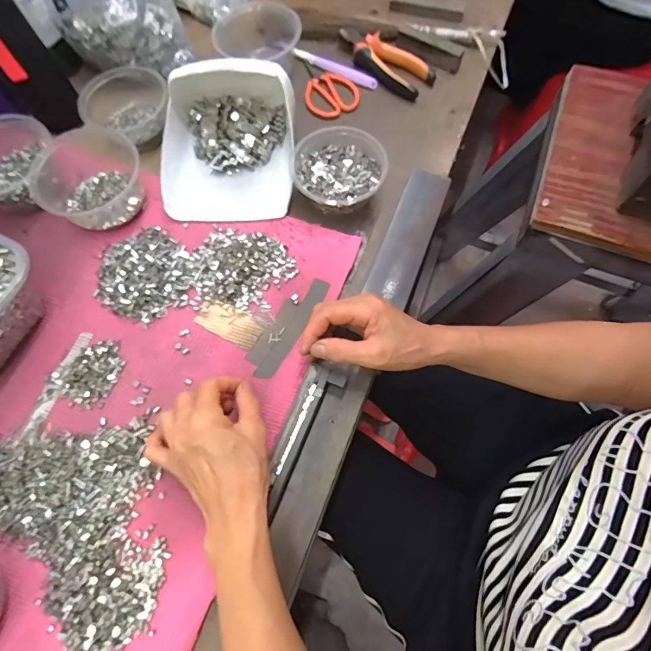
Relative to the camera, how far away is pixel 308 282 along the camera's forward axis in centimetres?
44.1

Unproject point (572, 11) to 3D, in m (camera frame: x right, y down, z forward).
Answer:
(0.577, -0.733, 0.953)

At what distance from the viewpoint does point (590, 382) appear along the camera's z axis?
0.379 meters

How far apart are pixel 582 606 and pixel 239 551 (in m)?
0.220

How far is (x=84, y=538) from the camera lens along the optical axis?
350mm

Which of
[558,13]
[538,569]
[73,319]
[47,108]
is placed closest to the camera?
[538,569]

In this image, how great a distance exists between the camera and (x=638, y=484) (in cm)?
26.2

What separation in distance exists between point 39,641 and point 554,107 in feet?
2.990

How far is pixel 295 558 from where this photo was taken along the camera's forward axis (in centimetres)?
36.0

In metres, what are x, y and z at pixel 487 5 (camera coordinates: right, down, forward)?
(0.245, -0.484, 0.618)

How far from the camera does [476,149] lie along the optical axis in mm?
1339

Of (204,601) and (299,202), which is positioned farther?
(299,202)

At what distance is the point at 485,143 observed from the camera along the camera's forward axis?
133.2 centimetres

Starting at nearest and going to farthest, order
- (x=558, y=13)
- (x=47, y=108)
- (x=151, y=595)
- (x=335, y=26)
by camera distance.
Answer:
(x=151, y=595), (x=47, y=108), (x=335, y=26), (x=558, y=13)

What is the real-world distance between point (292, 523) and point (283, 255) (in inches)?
10.69

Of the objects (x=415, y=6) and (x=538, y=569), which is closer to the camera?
(x=538, y=569)

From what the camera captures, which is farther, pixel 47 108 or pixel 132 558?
pixel 47 108

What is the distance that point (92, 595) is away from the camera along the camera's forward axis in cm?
33.3

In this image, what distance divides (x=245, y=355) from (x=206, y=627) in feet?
0.770

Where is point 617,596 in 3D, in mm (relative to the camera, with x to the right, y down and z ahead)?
(170, 159, 238)

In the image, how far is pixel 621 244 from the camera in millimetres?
504

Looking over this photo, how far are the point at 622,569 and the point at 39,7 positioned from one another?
811mm

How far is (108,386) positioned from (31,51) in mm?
409
